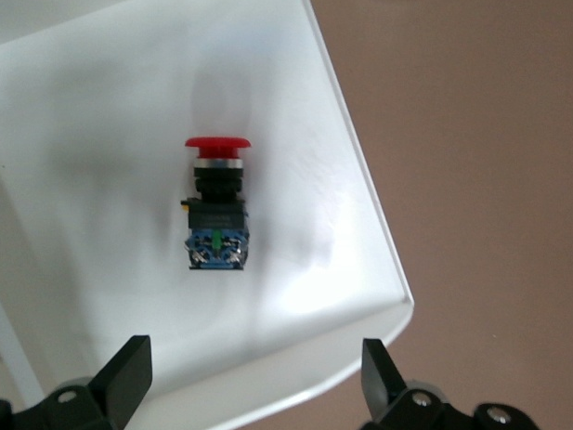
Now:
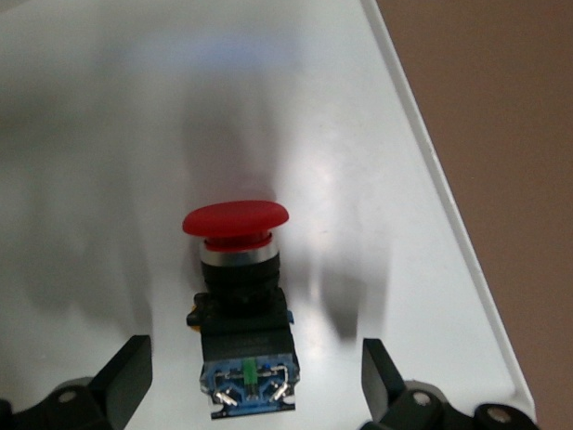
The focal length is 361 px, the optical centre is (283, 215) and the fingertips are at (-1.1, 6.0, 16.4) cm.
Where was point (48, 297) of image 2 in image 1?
[103, 185]
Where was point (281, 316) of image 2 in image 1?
[239, 206]
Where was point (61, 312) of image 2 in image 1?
[109, 195]
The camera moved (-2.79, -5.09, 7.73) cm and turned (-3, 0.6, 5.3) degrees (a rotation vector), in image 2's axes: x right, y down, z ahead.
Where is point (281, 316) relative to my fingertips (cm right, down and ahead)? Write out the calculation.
Same point in image 1: (239, 206)
Lens distortion: small
Without the rotation = (239, 206) rotated by (3, -0.6, -5.3) degrees = (234, 191)
Shift in y = 191 - 316 = -125 px
Pixels from centre = 191 - 215 = -24 px
Depth = (focal length * move down - pixels from centre * move ahead) / shift = (361 * (-5.09) - (-24) * 7.73) / (-125) = (-1837.49 - (-185.52)) / (-125) = -1651.97 / (-125) = 13.2 cm
Right of the camera = (x - centre x) * depth / focal length = (281 - 283) * 13.2 / 361 = -0.1 cm
Down from the camera = (y - centre y) * depth / focal length = (316 - 215) * 13.2 / 361 = 3.7 cm
From the fingertips = (right, down, depth) - fingertips = (-0.1, 3.7, 13.2) - (-1.1, 6.0, 16.4) = (1.0, -2.3, -3.2) cm
Would closing now pinch that exact spot? no
